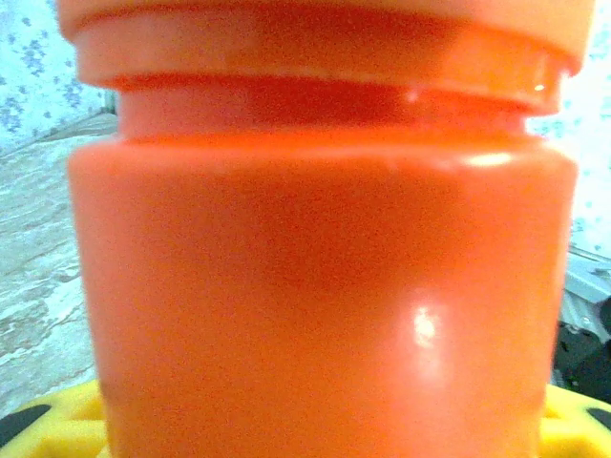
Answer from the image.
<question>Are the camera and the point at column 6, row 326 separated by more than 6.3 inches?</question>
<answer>yes</answer>
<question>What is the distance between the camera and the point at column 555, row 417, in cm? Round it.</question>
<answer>6 centimetres from the camera.</answer>
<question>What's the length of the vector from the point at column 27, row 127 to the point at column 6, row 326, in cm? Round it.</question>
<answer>That's roughly 36 centimetres.</answer>
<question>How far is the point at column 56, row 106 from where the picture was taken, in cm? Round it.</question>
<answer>Approximately 58 centimetres.</answer>
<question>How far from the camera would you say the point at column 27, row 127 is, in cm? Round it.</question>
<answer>Roughly 54 centimetres.</answer>
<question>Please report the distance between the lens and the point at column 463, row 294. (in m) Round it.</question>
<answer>Looks like 0.05 metres.</answer>
